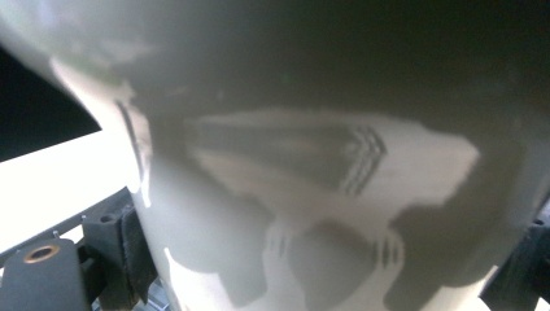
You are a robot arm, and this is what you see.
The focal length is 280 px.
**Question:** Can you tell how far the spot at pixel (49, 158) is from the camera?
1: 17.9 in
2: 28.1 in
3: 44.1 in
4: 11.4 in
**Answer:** 1

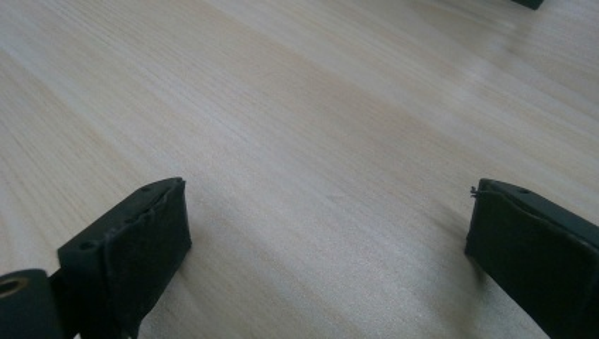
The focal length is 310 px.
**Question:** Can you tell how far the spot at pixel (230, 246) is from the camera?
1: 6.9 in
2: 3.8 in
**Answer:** 2

